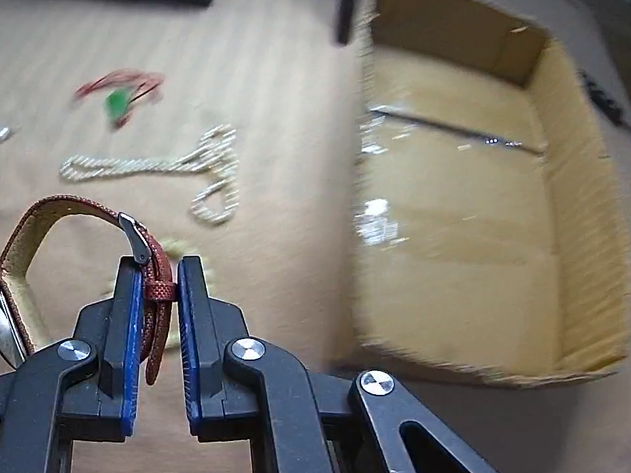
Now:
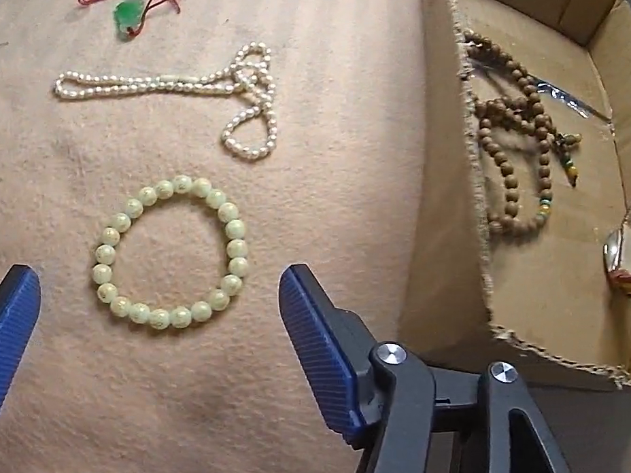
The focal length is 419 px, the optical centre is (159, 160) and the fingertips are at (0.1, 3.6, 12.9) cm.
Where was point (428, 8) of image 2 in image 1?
[364, 81]
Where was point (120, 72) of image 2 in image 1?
[114, 156]
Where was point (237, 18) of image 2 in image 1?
[206, 103]
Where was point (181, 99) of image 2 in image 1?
[163, 178]
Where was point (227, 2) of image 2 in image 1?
[198, 88]
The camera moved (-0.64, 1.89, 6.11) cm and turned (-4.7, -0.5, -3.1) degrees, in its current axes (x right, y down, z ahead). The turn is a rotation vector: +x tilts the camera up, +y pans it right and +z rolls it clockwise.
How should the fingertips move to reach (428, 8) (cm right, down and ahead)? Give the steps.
Same point in image 1: (364, 81)
Lens distortion: too large to triangulate
Depth by eye ~ 19.0 cm
Right of the camera ~ 15.2 cm
Down from the camera ~ -8.6 cm
Offset = (right, down, depth) - fingertips = (15.2, -8.6, 19.0) - (0.1, 3.6, 12.9) = (15.1, -12.2, 6.1) cm
Is that point where the fingertips would close? no
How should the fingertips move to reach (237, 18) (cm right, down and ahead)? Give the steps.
Same point in image 1: (206, 103)
Lens distortion: too large to triangulate
Depth by eye ~ 22.1 cm
Right of the camera ~ 4.4 cm
Down from the camera ~ -7.9 cm
Offset = (right, down, depth) - fingertips = (4.4, -7.9, 22.1) - (0.1, 3.6, 12.9) = (4.3, -11.5, 9.2) cm
Is that point where the fingertips would close? no
